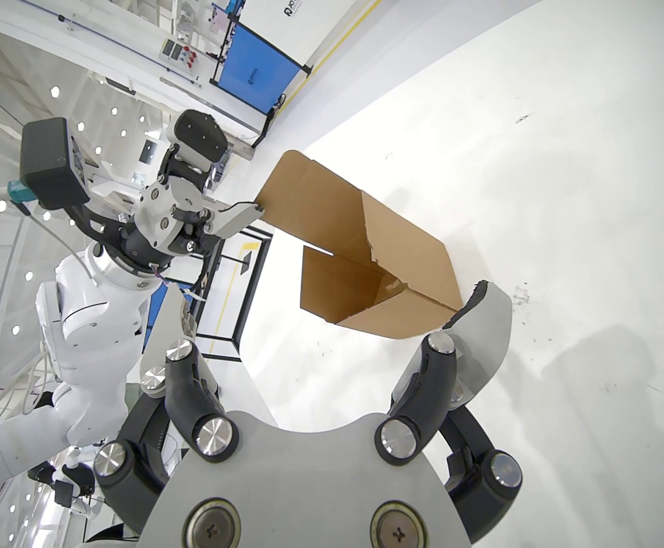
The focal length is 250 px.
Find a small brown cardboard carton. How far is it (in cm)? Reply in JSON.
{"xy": [413, 282], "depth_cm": 17.8}
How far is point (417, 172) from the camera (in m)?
0.31
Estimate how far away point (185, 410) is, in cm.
6.6
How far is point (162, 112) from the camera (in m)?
4.32
